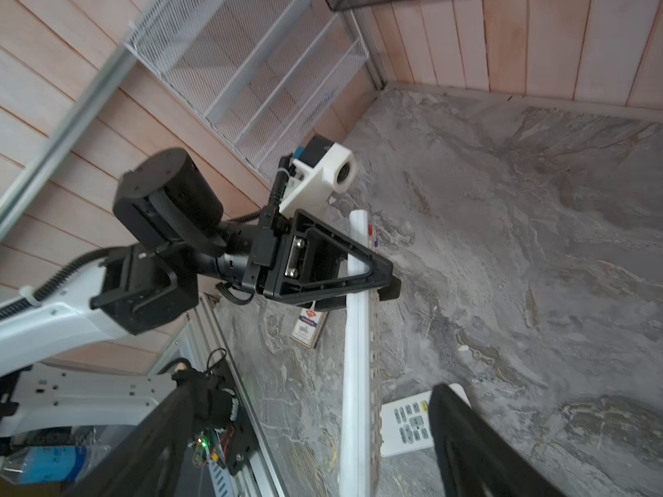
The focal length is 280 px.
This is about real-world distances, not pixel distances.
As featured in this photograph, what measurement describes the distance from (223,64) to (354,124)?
36.7 centimetres

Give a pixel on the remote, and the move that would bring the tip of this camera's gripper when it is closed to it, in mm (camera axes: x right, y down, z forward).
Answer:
[407,424], offset (106, 165, 278)

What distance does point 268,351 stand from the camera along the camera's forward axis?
0.558 meters

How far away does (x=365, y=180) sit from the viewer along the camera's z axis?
2.050ft

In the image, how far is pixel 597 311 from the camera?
0.346 m

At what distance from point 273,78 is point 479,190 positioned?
0.450 meters

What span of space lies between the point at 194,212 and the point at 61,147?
42.7 centimetres

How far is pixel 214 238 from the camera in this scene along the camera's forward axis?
0.228 meters

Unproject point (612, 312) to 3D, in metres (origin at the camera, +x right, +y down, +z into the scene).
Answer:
(0.311, 0.066, 0.340)

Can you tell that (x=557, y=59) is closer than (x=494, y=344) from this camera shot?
No

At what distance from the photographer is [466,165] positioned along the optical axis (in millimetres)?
511

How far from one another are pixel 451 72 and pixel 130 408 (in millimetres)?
807

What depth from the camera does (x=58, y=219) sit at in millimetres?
490

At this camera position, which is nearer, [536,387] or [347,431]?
[347,431]

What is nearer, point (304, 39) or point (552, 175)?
point (552, 175)

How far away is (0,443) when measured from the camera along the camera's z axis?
0.278m

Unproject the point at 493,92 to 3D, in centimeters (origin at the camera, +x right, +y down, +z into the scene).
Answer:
(30.2, -27.5, 54.9)

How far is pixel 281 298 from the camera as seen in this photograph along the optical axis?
20.0 centimetres
